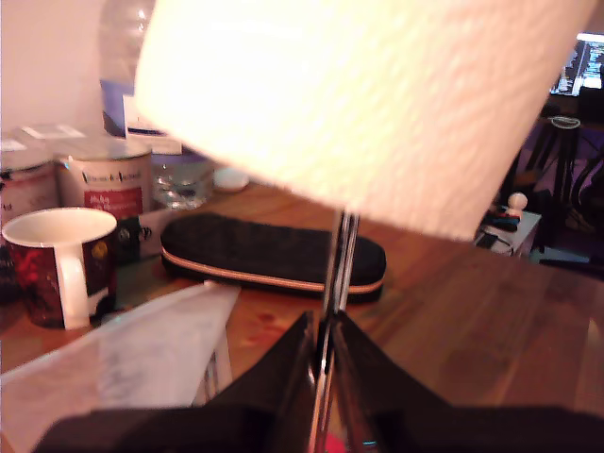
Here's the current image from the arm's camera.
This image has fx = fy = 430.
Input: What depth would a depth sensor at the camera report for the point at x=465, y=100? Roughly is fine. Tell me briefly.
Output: 68 mm or so.
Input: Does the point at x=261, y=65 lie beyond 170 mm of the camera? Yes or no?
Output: no
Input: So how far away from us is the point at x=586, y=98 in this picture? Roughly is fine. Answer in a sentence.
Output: It's about 2363 mm away.
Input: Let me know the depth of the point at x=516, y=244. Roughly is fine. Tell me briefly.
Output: Around 1528 mm.
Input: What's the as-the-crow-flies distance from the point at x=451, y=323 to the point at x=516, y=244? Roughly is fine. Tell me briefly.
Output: 1273 mm or so.
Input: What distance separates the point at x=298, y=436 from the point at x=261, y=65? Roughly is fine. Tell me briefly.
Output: approx 80 mm
